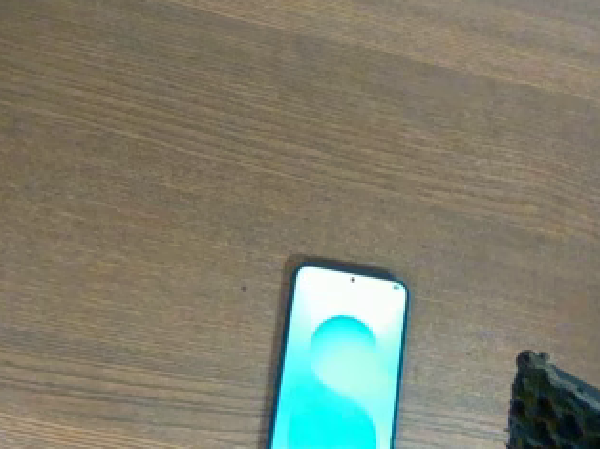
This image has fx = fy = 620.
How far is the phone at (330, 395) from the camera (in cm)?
38.6
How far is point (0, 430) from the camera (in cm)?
35.8
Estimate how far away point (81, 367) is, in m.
0.371
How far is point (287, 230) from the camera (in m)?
0.406
